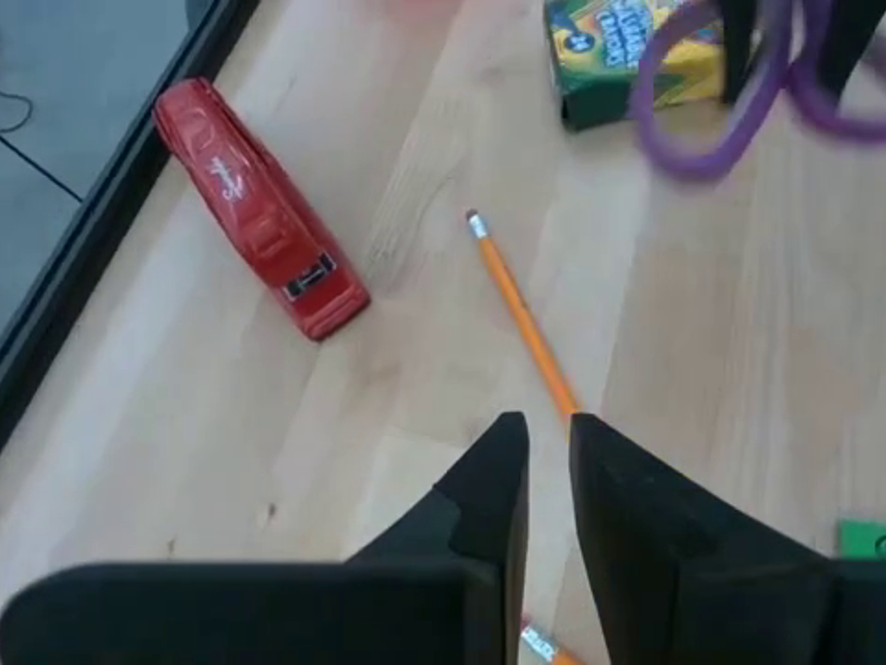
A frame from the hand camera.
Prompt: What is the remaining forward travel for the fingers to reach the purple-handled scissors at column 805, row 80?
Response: Looks like 0.058 m.

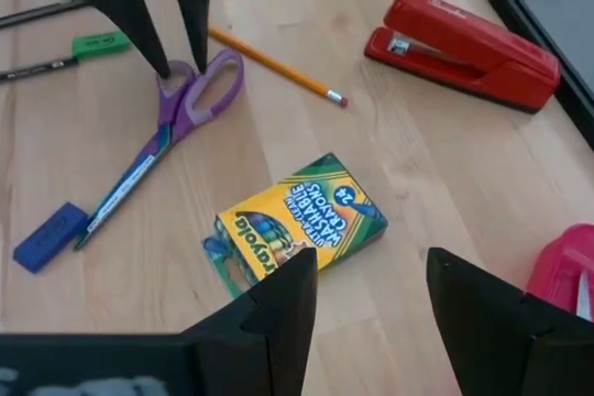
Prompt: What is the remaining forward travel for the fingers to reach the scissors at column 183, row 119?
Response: Looks like 0.211 m.

